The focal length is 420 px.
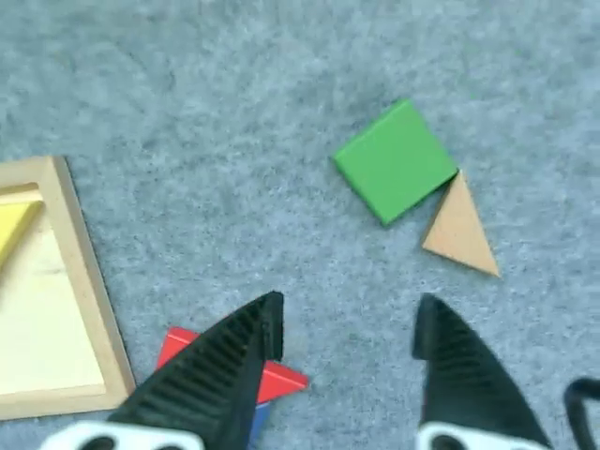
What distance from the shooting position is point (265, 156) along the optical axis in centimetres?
17.3

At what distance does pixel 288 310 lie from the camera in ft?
0.631

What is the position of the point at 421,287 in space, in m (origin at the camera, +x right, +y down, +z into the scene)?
(0.049, 0.027, 0.187)

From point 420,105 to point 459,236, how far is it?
0.054 meters

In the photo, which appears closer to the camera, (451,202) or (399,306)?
(451,202)

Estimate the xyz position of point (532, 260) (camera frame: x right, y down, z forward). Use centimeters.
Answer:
(9.5, 1.5, 18.1)

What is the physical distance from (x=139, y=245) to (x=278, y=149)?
75 millimetres

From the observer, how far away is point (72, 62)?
0.546 feet

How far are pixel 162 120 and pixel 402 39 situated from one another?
0.099 metres

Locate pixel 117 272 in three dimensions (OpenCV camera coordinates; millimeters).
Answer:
(-87, 21, 191)

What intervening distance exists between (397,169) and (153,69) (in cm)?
10.3

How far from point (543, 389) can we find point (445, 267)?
0.080 meters

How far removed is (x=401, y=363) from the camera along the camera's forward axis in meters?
0.198

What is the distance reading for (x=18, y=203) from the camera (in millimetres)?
177

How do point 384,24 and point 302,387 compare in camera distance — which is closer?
point 384,24

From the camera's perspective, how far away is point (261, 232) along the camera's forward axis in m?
0.182

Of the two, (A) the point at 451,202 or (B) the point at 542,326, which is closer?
(A) the point at 451,202

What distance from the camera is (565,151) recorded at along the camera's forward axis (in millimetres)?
167

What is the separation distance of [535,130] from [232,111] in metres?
0.119

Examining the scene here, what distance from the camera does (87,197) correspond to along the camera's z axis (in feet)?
0.595

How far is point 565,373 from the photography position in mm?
197
